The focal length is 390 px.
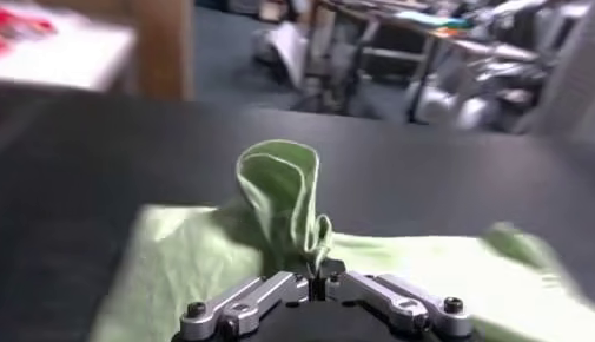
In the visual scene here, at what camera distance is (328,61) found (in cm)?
233.7

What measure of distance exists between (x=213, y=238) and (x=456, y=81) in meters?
3.048

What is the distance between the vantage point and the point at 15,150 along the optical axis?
407 mm

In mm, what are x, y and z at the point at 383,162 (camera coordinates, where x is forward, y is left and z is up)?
(528, -117, 12)

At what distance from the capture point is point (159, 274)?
28.9cm

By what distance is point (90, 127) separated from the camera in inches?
18.66

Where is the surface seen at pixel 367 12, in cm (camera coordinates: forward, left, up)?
(231.9, -41.7, 94.7)

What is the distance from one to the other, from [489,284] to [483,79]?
201.7 centimetres

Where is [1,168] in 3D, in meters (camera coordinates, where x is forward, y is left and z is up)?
(0.376, 0.290, 0.003)

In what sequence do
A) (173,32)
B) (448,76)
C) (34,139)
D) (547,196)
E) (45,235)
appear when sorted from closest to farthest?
(45,235) < (34,139) < (547,196) < (173,32) < (448,76)

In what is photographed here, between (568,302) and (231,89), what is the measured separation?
2.895 metres

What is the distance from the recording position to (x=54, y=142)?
0.433 meters

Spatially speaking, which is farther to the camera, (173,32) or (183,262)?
(173,32)

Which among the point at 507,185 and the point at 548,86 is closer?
the point at 507,185

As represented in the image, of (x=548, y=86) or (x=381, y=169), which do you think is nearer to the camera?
(x=381, y=169)

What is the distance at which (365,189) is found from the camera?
1.504 ft

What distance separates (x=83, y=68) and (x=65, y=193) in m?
0.399

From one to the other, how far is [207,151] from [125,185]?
11.4cm

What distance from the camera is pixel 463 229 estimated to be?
42.1 centimetres

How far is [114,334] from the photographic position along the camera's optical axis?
243mm

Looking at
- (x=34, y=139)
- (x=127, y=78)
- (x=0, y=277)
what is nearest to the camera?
(x=0, y=277)

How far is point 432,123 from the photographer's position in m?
2.949

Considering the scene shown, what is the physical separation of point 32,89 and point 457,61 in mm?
3269
